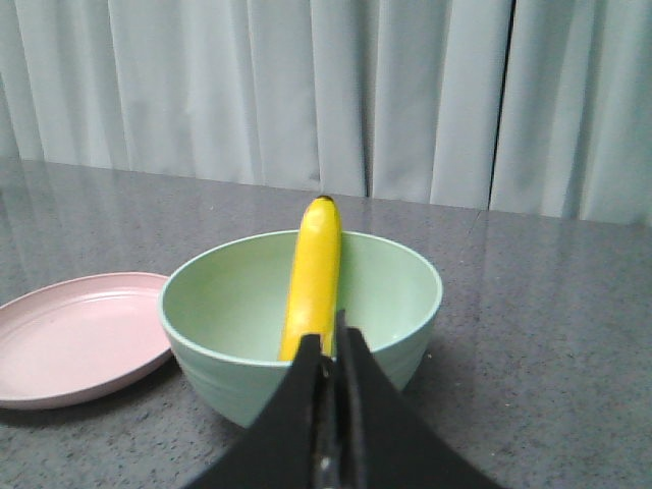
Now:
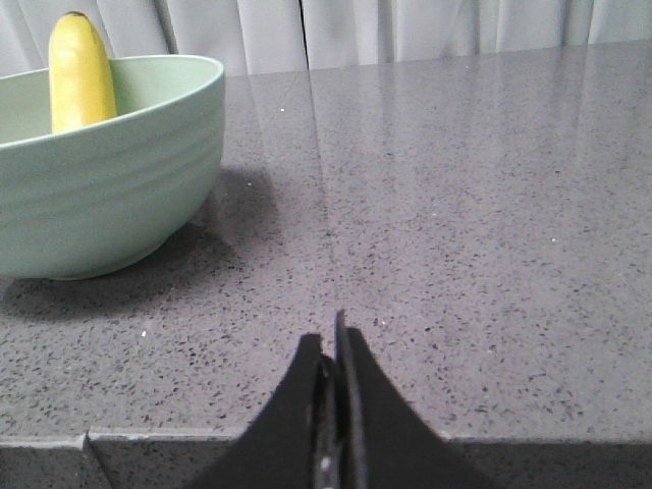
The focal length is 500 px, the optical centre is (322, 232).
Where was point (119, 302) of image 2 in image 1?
hidden
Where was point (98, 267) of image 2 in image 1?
hidden
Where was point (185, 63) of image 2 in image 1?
[402, 254]
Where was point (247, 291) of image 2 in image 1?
out of view
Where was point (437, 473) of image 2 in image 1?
on the gripper
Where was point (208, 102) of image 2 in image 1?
[428, 328]
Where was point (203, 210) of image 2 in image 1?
hidden
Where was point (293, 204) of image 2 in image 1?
[471, 395]
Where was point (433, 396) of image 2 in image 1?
out of view
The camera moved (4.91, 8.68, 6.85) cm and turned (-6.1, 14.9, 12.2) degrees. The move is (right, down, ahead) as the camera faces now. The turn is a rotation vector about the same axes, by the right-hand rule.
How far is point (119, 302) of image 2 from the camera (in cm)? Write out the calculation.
Match in image 1: hidden, so can't triangulate
Depth ≈ 26.9 cm
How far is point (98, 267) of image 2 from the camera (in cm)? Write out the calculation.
Match in image 1: hidden, so can't triangulate
Depth ≈ 27.6 cm
